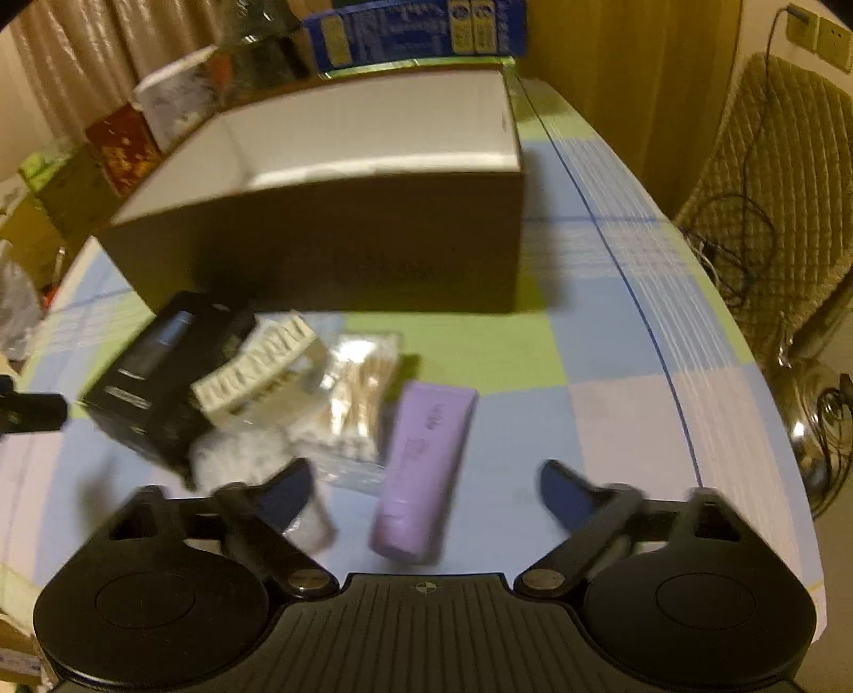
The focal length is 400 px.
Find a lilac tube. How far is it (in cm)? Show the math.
Location: (433, 415)
Edges: (387, 461), (451, 479)
Apparent span = √((451 − 387)² + (479 − 461)²) = 66 px
True span ≈ 3.5 cm
Depth = focal length × true span / apparent span = 400 × 3.5 / 66 = 21.2 cm
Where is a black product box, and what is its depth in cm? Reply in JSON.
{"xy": [140, 403], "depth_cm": 19.3}
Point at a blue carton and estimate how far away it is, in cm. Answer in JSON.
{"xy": [386, 30], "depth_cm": 36.7}
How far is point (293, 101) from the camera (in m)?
0.360
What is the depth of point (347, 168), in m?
0.425
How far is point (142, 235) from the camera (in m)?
0.237
